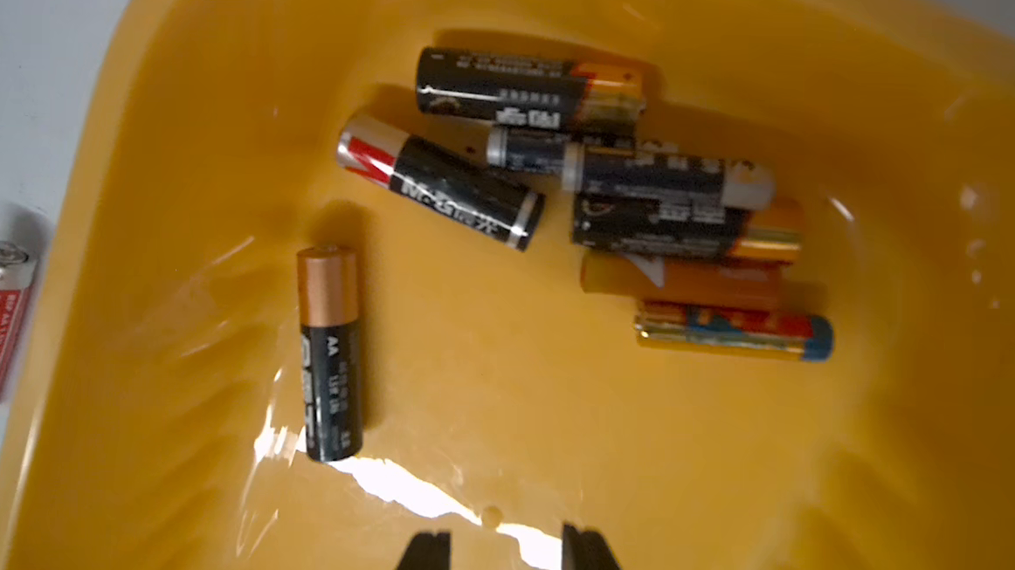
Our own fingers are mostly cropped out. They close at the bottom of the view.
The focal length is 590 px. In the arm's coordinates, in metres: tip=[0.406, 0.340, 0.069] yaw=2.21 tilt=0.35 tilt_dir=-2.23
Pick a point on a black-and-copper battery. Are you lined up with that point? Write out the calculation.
Black-and-copper battery: pixel (331, 367)
Where the gripper would land: (520, 414)
Offset right in the picture ≈ -0.043 m
Offset up in the picture ≈ 0.014 m
Picture right, in the arm's axes = (cos(yaw), sin(yaw)) = (cos(2.21), sin(2.21)) = (-0.597, 0.803)
Picture up, in the arm's axes = (-sin(yaw), cos(yaw)) = (-0.803, -0.597)
Move = offset right · picture right + offset up · picture up = -0.043 · (-0.597, 0.803) + 0.014 · (-0.803, -0.597) = (0.014, -0.043) m
Target = tip + move = (0.406, 0.340) + (0.014, -0.043) = (0.420, 0.297) m
Distance to move = √(0.014² + (-0.043)²) = 0.045 m
Lined up (within 0.02 m)? 0.045 ≥ 0.02, so no
